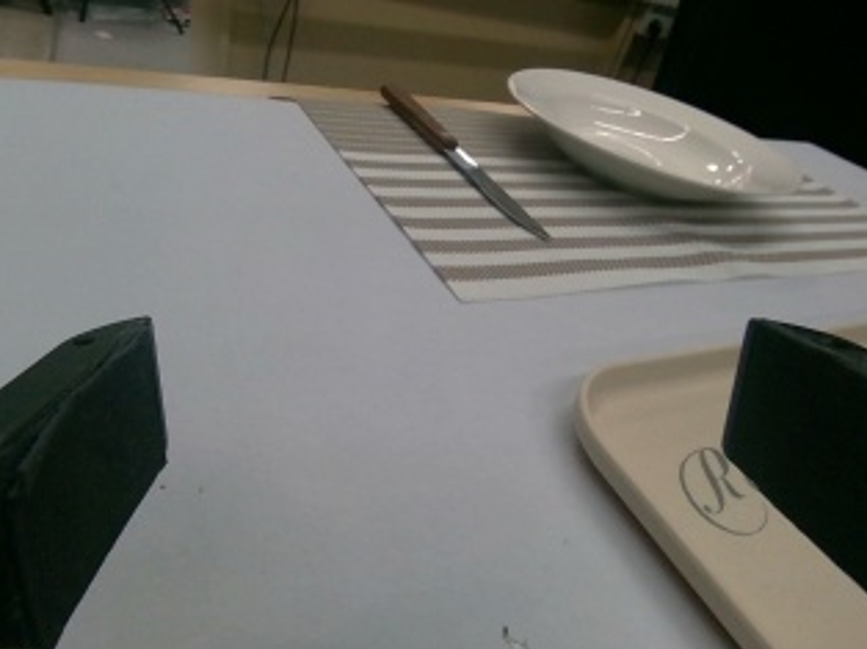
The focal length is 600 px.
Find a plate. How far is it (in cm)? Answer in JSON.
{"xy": [641, 139], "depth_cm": 48.4}
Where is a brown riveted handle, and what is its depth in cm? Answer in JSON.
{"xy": [404, 103], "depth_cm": 43.0}
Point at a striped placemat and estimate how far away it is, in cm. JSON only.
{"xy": [630, 241], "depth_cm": 34.6}
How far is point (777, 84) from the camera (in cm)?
113.3
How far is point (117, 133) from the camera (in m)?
0.32
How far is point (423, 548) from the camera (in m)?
0.16
